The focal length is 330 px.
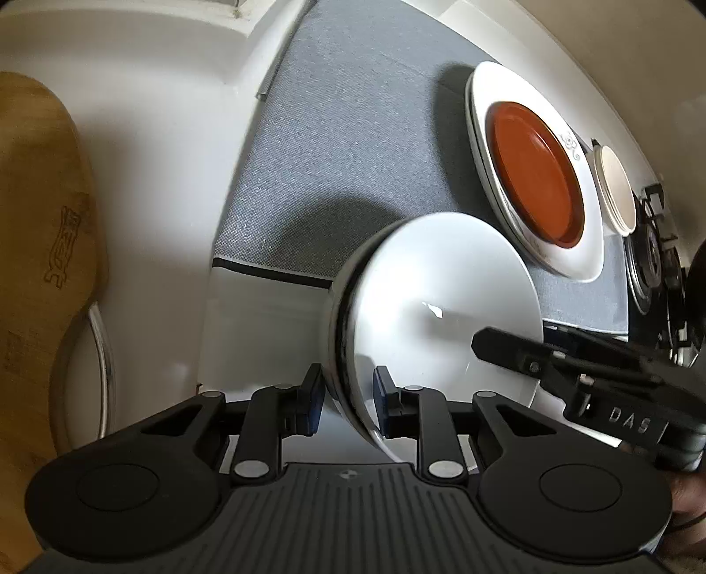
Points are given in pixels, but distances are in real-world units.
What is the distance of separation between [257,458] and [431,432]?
4.2 cm

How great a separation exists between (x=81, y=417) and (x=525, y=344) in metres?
0.24

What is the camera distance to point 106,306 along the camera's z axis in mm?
143

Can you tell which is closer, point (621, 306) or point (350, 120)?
point (350, 120)

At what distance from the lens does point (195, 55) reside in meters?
0.15

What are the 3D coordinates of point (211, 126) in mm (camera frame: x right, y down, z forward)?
(-86, -106, 171)

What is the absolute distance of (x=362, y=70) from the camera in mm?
213

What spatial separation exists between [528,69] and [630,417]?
1.530 ft

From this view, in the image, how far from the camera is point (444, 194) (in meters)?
0.23

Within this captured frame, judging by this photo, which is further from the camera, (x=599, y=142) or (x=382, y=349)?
(x=599, y=142)

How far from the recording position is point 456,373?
0.19 metres

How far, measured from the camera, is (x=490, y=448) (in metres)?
0.07

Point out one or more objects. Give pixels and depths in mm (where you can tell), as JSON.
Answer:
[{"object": "white bowl", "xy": [441, 305], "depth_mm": 189}, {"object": "wooden cutting board", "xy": [40, 247]}]

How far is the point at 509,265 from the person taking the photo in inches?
6.71

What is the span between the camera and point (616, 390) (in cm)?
11.6

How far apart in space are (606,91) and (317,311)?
2.113 feet

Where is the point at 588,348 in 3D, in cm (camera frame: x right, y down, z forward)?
(15.1, 3.1, 17.5)

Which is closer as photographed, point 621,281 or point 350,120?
point 350,120
